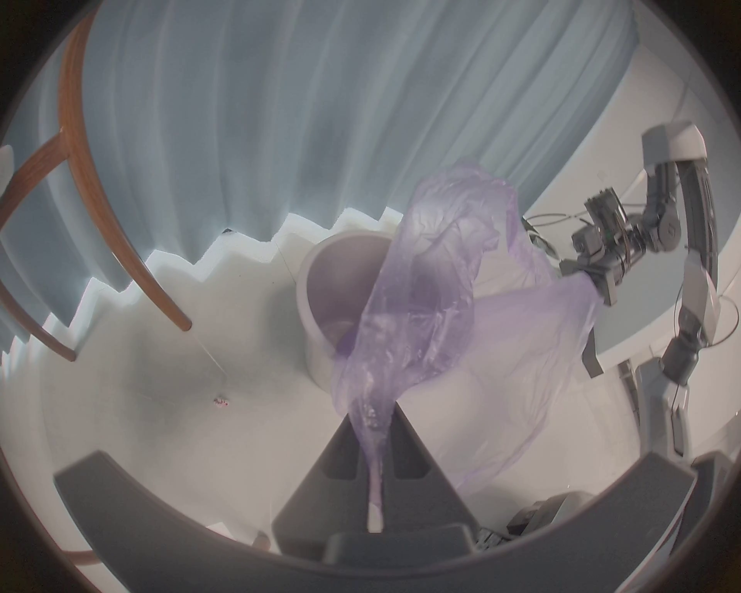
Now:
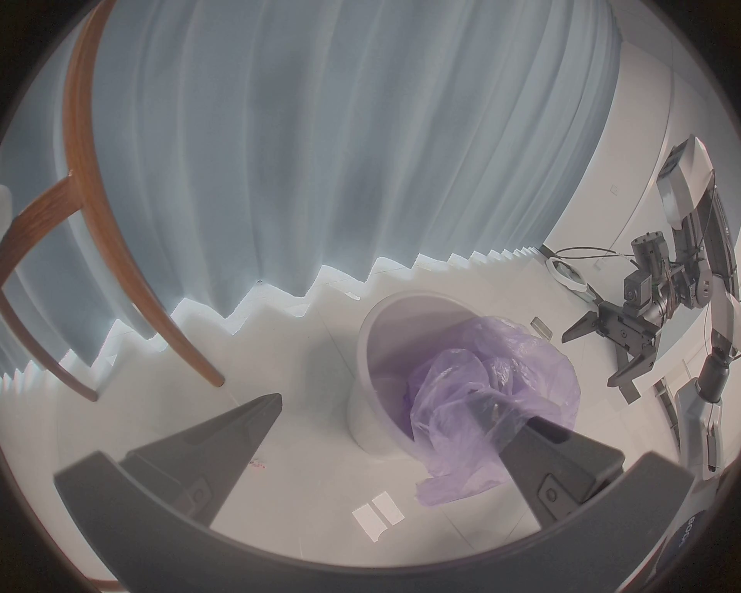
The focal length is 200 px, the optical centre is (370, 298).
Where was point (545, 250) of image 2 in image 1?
[522, 218]
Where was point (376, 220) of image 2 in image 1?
[342, 168]
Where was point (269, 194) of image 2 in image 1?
[235, 141]
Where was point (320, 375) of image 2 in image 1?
[282, 316]
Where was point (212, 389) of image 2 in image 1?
[181, 333]
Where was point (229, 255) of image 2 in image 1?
[196, 202]
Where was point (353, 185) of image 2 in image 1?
[321, 133]
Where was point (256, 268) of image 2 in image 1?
[224, 215]
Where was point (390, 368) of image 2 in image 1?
[346, 312]
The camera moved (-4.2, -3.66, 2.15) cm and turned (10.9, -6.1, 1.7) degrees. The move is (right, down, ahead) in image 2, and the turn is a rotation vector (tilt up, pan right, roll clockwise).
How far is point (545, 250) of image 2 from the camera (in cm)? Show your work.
Same point in image 1: (522, 218)
Lens distortion: too large to triangulate
Depth: about 159.6 cm
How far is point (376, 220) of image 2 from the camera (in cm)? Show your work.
Same point in image 1: (342, 168)
Lens distortion: too large to triangulate
Depth: about 47.0 cm
